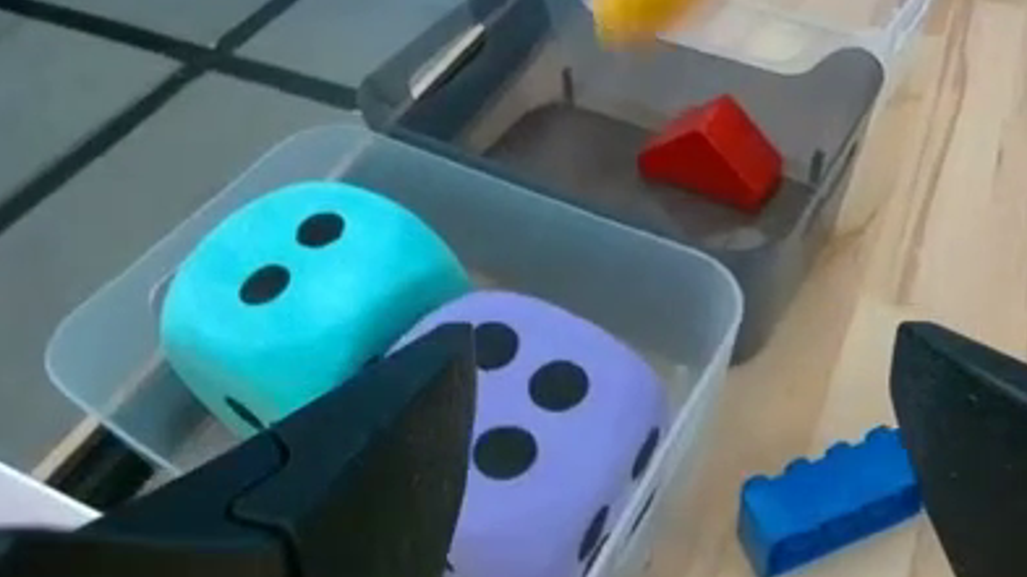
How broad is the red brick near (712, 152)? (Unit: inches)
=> 2.3 inches.
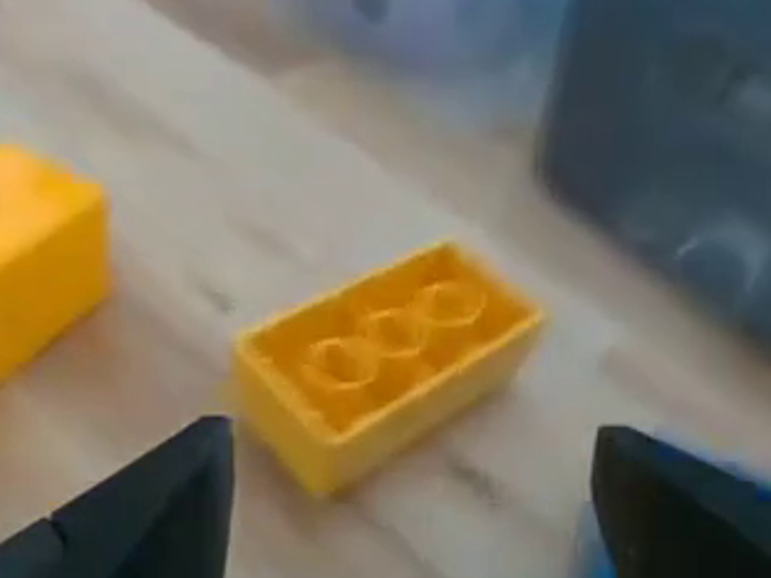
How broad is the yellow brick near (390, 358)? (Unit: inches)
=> 1.4 inches.
